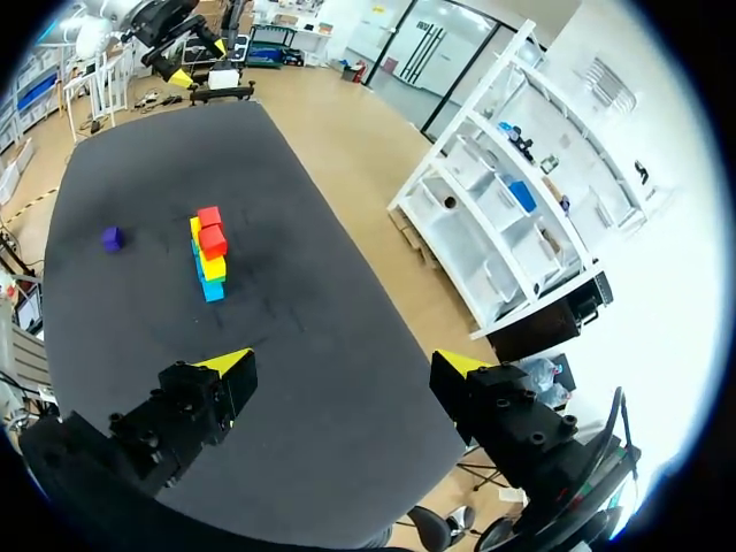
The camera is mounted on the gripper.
1. Let me know the depth of the point at (x=411, y=213).
The estimated depth of the point at (x=411, y=213) from the camera is 1629mm.
2. Let me know the depth of the point at (x=361, y=359).
The estimated depth of the point at (x=361, y=359) from the camera is 387mm.
3. Let me know the depth of the point at (x=200, y=148).
The estimated depth of the point at (x=200, y=148) from the camera is 468mm.
4. Let me know the depth of the point at (x=386, y=296).
The estimated depth of the point at (x=386, y=296) from the camera is 471mm.
5. Let me know the depth of the point at (x=389, y=79).
The estimated depth of the point at (x=389, y=79) from the camera is 2810mm.
6. Let me know the depth of the point at (x=455, y=206).
The estimated depth of the point at (x=455, y=206) from the camera is 1337mm.
7. The point at (x=305, y=407) is how far from the camera?
The estimated depth of the point at (x=305, y=407) from the camera is 312mm.
